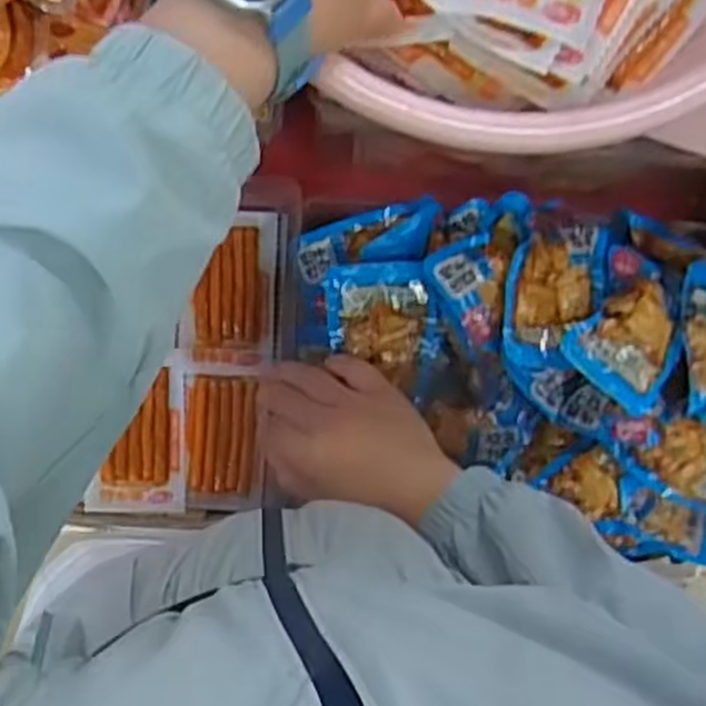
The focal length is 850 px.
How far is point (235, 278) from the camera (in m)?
0.61
